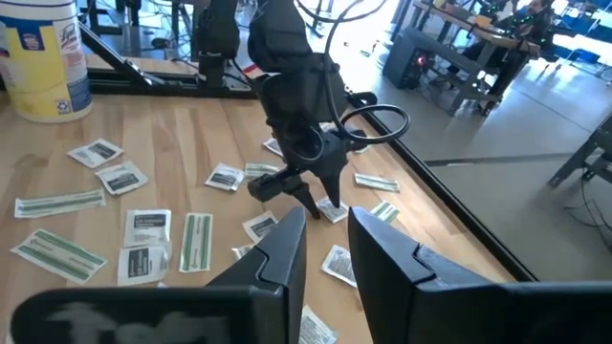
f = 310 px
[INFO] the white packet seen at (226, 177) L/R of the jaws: left
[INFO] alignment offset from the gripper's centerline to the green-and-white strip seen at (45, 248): 29.5 cm to the left / 14.5 cm down
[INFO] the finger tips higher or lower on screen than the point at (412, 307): higher
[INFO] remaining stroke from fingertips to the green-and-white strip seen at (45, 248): 18.9 cm
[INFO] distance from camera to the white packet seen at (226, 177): 49.7 cm
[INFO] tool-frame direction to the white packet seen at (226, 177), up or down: down
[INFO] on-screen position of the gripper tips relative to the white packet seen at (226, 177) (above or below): below
